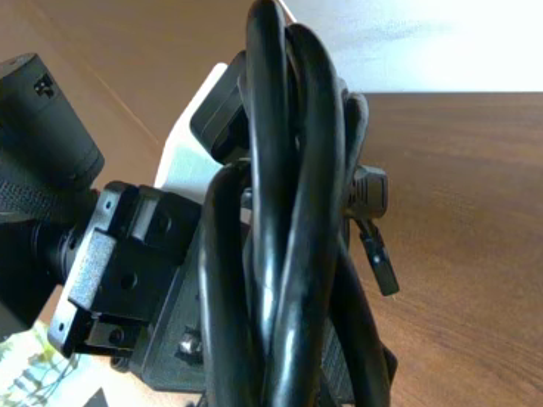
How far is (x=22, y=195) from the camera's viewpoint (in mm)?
212

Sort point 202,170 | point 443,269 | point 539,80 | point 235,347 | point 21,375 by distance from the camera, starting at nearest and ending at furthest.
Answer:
point 235,347, point 202,170, point 443,269, point 539,80, point 21,375

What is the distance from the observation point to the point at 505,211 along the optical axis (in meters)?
0.593

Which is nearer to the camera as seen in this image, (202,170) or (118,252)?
(118,252)

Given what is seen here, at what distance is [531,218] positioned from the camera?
22.07 inches

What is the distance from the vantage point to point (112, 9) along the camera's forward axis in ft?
2.986

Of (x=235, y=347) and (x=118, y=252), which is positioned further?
(x=118, y=252)

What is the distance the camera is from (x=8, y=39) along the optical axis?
84.3 centimetres

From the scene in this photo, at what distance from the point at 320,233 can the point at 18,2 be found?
0.960 m

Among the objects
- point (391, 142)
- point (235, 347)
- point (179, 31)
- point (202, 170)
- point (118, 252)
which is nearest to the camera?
point (235, 347)

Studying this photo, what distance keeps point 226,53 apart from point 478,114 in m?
0.529

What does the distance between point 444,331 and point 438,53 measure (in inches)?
20.34

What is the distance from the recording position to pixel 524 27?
0.665m

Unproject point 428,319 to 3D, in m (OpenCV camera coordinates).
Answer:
(0.181, 0.133, 0.544)

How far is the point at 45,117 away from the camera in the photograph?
21.1 cm

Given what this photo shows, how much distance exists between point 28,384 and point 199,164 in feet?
9.294

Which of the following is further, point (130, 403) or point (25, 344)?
point (25, 344)

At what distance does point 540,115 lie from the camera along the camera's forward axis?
26.97 inches

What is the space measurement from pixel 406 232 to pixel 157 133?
1.832ft

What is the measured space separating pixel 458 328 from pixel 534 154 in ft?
0.920

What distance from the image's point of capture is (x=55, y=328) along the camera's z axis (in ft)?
0.551

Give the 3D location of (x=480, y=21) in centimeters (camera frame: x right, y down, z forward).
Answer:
(31.5, -27.4, 71.5)

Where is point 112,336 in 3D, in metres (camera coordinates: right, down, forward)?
(-0.058, 0.049, 0.175)
